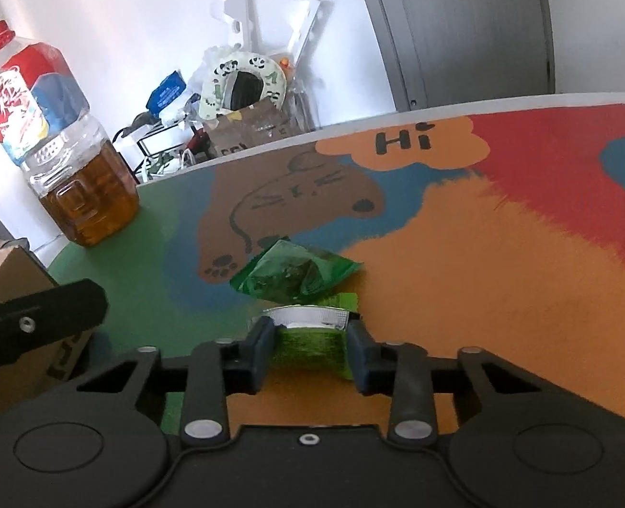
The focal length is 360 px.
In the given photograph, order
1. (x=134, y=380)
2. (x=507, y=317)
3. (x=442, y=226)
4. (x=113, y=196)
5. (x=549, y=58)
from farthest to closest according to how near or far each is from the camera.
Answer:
(x=549, y=58) → (x=113, y=196) → (x=442, y=226) → (x=507, y=317) → (x=134, y=380)

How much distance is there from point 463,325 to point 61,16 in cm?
254.7

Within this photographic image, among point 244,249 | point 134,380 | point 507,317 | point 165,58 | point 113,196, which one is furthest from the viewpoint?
point 165,58

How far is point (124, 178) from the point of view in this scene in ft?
1.211

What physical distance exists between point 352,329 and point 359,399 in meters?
0.055

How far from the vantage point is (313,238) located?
0.249 meters

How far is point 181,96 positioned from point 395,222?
1.899 metres

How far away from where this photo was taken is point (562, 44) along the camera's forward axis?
110.1 cm

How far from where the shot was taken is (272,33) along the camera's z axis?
1465 millimetres

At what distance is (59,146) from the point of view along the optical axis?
11.55 inches

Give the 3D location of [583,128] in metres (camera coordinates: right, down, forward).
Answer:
(0.235, -0.106, 0.230)

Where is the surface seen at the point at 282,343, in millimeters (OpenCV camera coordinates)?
(-11, 34, 132)

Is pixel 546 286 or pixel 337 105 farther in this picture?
pixel 337 105

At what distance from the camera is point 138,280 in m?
0.289

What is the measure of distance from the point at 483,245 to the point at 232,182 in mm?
249

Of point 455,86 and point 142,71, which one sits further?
point 142,71

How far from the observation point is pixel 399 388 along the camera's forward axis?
2.95 inches

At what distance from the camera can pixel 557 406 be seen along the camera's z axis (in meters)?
0.056

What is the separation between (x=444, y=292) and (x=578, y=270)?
79mm

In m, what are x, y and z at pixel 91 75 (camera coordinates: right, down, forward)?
(-1.406, -1.120, 1.743)

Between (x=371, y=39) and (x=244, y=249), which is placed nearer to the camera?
(x=244, y=249)

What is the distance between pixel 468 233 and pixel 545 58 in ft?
5.777

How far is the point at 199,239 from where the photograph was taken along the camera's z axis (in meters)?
0.298
